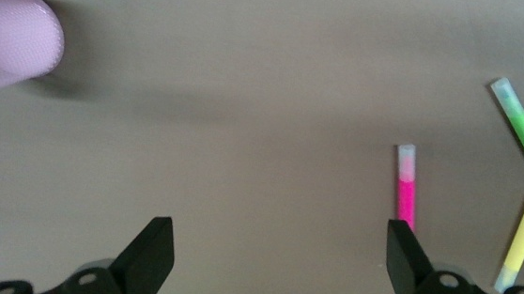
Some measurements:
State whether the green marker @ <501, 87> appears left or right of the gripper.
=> Right.
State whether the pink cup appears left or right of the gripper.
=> Left.
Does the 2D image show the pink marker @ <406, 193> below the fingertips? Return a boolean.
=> False.
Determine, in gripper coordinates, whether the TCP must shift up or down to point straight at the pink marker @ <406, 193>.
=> Down.
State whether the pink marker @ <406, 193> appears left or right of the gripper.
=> Right.
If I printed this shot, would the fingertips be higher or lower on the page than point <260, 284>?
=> Higher.
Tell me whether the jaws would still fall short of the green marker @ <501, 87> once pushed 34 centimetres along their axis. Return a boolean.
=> False
